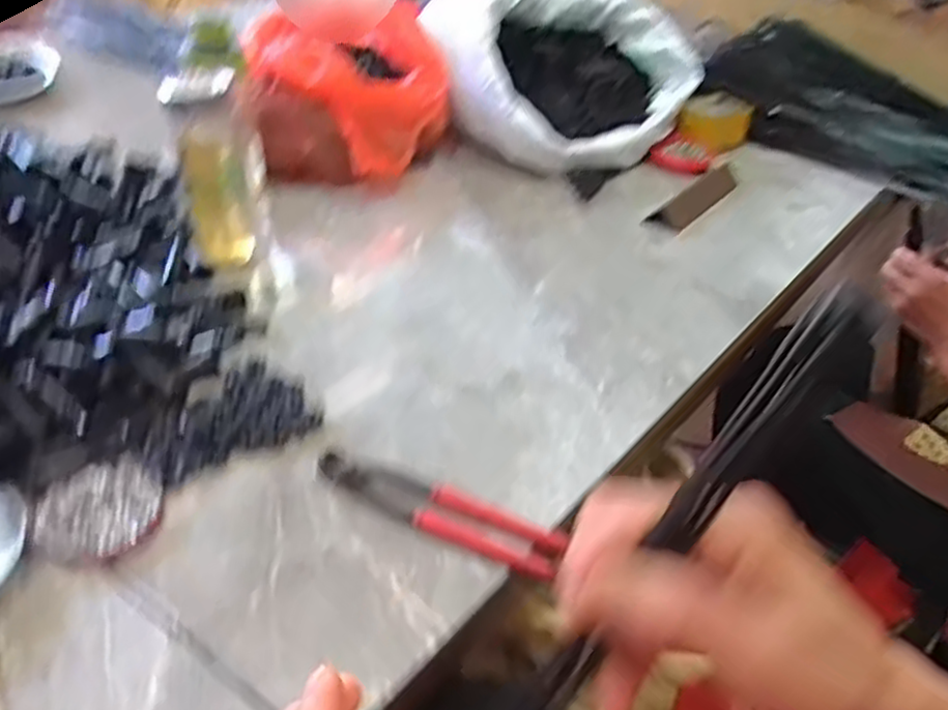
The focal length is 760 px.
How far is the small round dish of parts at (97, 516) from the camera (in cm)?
54.3
